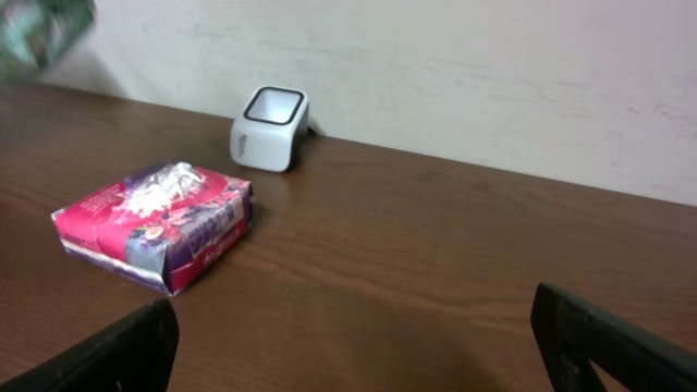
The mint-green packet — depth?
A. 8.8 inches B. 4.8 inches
A. 8.8 inches
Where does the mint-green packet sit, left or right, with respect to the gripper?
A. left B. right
A. left
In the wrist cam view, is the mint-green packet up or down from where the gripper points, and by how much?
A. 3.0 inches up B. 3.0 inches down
A. 3.0 inches up
